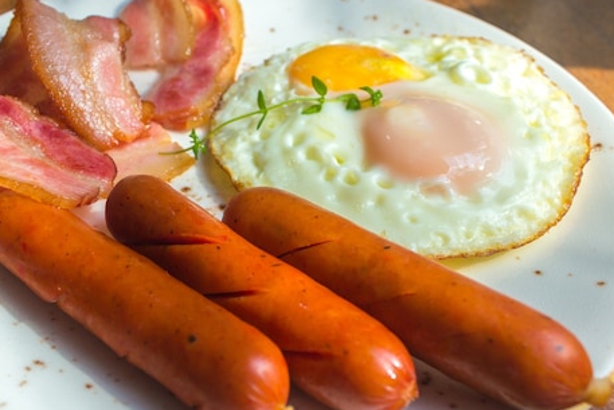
does the green herb garnish sit closer to the lens than the grilled sausage at (x=143, y=313) does
Options: Yes | No
Answer: No
Along the viewing direction, how far away is the sausage at (x=427, y=304)?
Options: 33 centimetres | 57 centimetres
Answer: 33 centimetres
Let me know the depth of the egg yolk at (x=434, y=141).
Options: 117 centimetres | 41 centimetres | 69 centimetres
Answer: 41 centimetres
How much is the distance from the sausage at (x=427, y=304) to the fried egg at (x=410, y=139)?
Options: 6 centimetres | 14 centimetres | 9 centimetres | 3 centimetres
Answer: 9 centimetres
